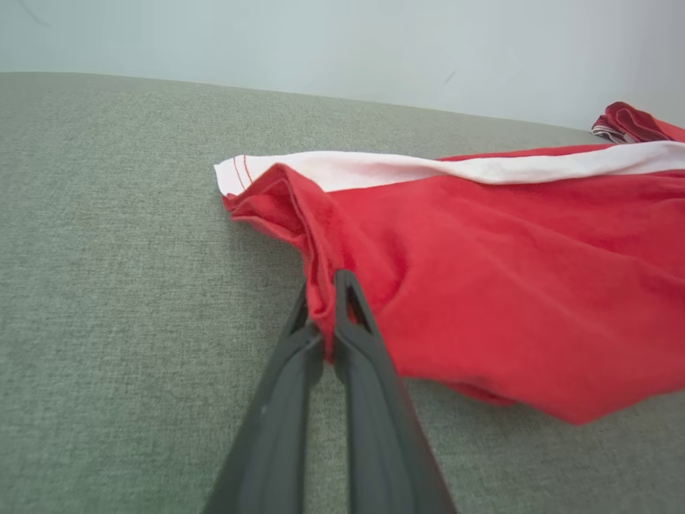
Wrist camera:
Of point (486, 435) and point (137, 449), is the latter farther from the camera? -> nope
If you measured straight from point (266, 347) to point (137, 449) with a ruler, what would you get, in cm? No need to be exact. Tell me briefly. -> Roughly 5 cm in a straight line.
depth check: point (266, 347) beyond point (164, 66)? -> nope
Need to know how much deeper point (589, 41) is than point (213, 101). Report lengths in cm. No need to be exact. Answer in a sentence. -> That's about 25 cm.
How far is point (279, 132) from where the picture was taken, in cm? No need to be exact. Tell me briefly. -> Roughly 25 cm.
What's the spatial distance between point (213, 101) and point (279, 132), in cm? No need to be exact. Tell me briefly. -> Looks like 7 cm.
